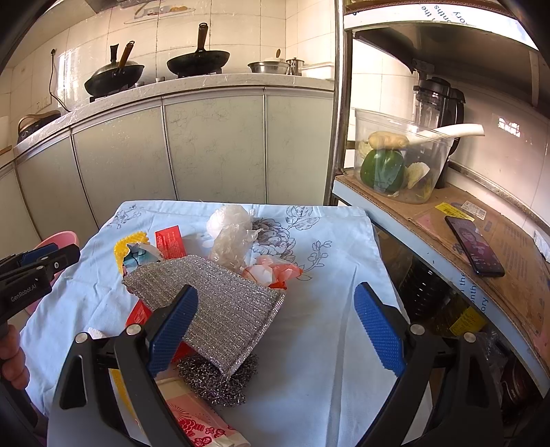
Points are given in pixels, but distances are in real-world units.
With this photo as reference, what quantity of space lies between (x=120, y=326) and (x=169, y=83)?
2.422 ft

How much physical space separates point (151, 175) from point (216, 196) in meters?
0.294

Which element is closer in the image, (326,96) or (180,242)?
(180,242)

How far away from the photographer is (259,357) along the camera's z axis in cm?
17.4

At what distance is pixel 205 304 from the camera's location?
16.7 centimetres

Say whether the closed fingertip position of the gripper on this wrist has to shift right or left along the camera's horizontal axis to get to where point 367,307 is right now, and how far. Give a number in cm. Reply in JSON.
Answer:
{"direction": "right", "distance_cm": 4.5}

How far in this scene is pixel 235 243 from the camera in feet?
0.728

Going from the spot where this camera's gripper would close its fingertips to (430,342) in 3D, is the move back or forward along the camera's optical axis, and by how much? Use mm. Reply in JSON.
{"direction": "back", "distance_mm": 73}

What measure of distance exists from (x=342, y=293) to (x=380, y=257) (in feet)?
0.278

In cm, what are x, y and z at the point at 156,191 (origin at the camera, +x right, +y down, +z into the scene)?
(-47.6, -14.2, 74.0)

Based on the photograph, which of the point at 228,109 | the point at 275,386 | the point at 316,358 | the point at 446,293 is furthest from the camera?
the point at 228,109

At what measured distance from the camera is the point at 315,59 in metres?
0.866

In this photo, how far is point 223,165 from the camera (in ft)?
2.685

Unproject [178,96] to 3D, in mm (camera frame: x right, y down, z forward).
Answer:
(-349, -465, 593)

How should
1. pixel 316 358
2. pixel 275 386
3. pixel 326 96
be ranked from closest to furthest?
1. pixel 275 386
2. pixel 316 358
3. pixel 326 96

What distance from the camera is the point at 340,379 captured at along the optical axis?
0.150 metres

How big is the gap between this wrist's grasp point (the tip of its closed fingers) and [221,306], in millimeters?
69

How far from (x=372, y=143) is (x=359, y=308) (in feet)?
1.140

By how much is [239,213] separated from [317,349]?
20.7cm

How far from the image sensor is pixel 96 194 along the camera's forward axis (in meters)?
0.611

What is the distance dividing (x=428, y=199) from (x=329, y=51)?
2.991ft

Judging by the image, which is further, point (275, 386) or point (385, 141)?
point (385, 141)

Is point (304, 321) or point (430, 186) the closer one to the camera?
point (304, 321)

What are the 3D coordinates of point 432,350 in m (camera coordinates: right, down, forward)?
(0.058, 0.046, 0.052)

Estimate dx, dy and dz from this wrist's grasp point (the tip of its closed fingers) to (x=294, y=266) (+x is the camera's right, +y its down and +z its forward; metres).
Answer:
(0.020, 0.008, 0.107)

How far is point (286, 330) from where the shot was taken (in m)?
0.201

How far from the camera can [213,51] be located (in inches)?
25.94
